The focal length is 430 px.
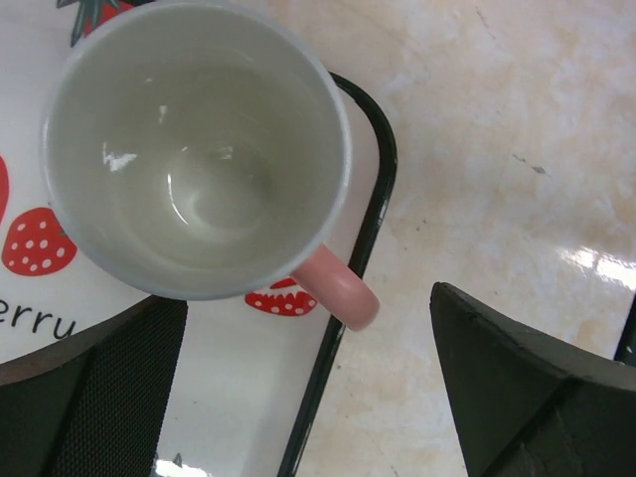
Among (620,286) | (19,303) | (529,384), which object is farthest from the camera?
(620,286)

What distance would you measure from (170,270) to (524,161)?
0.690 ft

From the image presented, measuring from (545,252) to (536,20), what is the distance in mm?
134

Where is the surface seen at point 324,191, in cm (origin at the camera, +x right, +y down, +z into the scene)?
(0.2, -1.4, 12.7)

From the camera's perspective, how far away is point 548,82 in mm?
249

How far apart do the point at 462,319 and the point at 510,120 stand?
0.170 meters

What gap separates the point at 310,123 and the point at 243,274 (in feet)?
0.167

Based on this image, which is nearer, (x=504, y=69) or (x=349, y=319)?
(x=349, y=319)

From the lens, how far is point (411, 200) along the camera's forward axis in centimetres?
23.6

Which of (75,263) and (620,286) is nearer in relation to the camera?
(75,263)

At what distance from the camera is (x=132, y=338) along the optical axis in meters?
0.102

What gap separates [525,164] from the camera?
0.811ft

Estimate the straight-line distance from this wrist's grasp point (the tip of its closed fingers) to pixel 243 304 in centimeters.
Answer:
7.9

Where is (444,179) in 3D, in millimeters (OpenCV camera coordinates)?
(70, -33, 239)

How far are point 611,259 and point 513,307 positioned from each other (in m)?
0.069

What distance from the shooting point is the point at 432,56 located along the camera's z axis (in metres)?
0.238

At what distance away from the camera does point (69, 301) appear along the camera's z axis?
20.5cm

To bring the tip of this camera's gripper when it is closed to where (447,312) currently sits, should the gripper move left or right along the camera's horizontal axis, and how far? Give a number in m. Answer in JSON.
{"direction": "right", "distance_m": 0.043}

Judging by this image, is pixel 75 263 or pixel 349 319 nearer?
pixel 349 319

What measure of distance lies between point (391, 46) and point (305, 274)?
158mm

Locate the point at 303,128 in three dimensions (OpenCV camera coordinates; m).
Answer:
(-0.005, -0.035, 0.138)

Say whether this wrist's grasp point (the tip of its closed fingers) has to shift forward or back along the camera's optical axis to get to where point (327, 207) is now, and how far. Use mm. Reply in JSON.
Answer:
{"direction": "back", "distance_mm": 28}

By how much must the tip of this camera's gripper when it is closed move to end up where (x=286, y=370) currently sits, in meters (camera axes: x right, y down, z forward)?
(-0.013, 0.049, 0.072)

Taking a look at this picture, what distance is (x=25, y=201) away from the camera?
201mm

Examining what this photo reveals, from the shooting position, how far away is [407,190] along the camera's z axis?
23.6 centimetres

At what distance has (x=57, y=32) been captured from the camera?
0.203m

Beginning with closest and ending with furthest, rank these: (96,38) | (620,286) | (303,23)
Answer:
(96,38) < (303,23) < (620,286)
